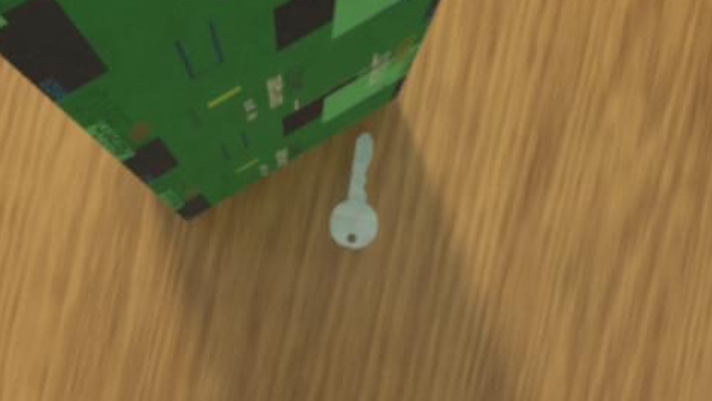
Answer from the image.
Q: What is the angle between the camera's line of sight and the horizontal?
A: 81°
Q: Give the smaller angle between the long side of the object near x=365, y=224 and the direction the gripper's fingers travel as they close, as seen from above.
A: 73°
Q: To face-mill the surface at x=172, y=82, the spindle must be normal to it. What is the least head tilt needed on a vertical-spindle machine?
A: 90°
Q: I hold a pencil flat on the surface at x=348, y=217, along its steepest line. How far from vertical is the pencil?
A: 90°
